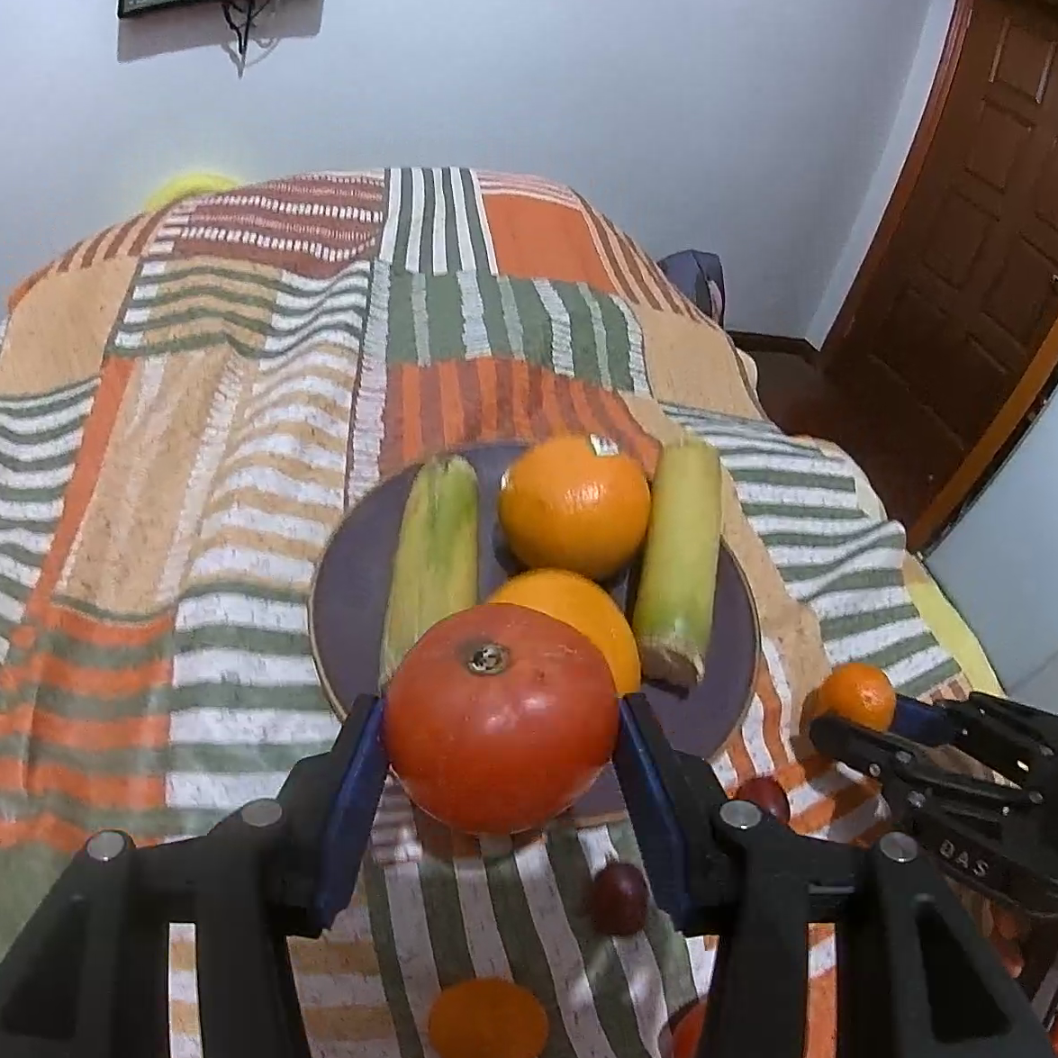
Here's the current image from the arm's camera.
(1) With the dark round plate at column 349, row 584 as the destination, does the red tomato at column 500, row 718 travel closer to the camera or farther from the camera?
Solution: Farther
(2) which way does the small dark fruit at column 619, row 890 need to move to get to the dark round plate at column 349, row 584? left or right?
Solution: Left
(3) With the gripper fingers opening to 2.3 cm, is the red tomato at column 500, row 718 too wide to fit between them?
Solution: Yes
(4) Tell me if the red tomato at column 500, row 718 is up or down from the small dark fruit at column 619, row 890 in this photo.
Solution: Up
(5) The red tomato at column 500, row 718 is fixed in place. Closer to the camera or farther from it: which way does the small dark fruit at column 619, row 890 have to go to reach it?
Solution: Closer
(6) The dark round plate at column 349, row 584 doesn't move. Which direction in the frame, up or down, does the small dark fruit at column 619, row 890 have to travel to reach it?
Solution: Up
